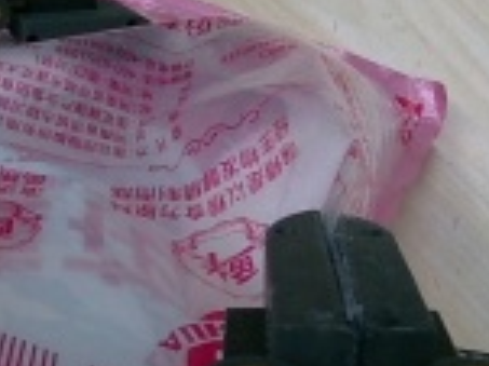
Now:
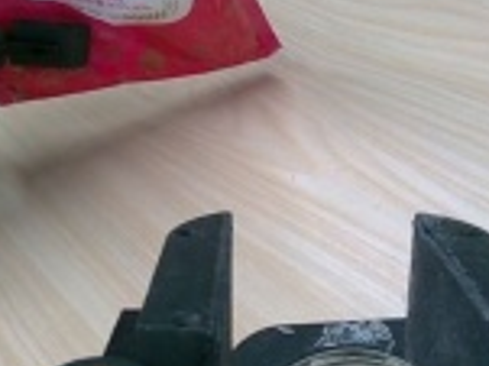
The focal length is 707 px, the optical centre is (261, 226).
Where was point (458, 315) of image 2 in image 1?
on the gripper
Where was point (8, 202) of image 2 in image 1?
out of view
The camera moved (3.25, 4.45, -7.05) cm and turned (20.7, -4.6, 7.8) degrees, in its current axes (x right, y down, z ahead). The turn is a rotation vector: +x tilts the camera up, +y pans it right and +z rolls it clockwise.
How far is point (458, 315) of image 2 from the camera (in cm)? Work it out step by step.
Same point in image 1: it moves with the camera, so can't triangulate
Depth: about 8.4 cm
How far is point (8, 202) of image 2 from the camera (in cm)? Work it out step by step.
Same point in image 1: out of view, so can't triangulate
Depth: about 40.7 cm
